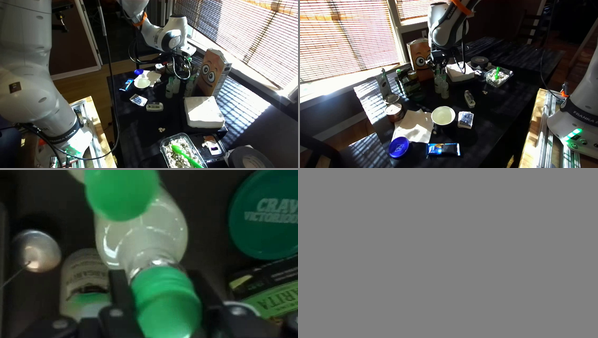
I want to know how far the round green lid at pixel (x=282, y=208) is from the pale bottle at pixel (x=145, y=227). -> 19.7 cm
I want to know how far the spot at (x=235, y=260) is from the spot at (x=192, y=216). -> 6.2 cm
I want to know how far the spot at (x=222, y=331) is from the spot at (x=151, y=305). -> 2.4 cm
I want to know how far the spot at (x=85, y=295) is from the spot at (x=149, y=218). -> 10.4 cm
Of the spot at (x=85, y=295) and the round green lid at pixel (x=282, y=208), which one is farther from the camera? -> the round green lid at pixel (x=282, y=208)
